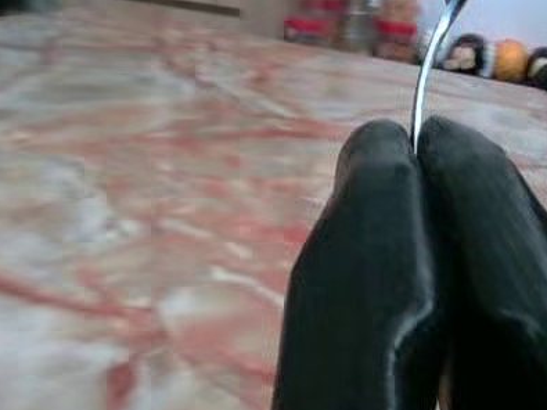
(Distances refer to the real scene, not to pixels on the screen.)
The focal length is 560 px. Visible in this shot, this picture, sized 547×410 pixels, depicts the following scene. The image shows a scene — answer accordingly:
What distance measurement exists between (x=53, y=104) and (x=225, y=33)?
0.445 metres

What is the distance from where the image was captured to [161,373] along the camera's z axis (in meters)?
0.245

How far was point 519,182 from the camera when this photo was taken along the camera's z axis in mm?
69

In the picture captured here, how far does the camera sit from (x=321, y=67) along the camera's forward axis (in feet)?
2.553

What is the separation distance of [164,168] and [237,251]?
127mm

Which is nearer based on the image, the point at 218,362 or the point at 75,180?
the point at 218,362

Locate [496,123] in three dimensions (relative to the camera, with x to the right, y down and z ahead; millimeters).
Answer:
(252, -92, 602)

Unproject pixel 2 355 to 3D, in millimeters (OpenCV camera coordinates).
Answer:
(-112, 62, 246)

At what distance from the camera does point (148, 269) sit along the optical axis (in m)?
0.311

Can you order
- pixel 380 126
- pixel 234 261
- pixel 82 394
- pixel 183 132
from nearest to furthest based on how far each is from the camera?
pixel 380 126 → pixel 82 394 → pixel 234 261 → pixel 183 132

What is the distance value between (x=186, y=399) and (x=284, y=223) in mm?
157

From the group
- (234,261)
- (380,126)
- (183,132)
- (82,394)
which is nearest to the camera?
(380,126)

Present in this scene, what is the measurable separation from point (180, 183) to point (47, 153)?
0.109 metres

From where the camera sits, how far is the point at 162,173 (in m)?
0.425

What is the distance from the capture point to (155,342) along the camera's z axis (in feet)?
0.858

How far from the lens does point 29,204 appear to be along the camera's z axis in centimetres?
36.3

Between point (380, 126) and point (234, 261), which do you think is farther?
point (234, 261)

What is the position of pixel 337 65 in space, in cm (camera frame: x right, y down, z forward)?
(9.3, -20.3, 79.1)

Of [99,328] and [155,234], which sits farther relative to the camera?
[155,234]

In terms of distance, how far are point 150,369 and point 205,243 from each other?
10.6 cm

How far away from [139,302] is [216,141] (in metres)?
0.235

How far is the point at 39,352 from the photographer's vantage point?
24.9 centimetres

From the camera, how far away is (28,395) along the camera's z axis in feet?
0.748
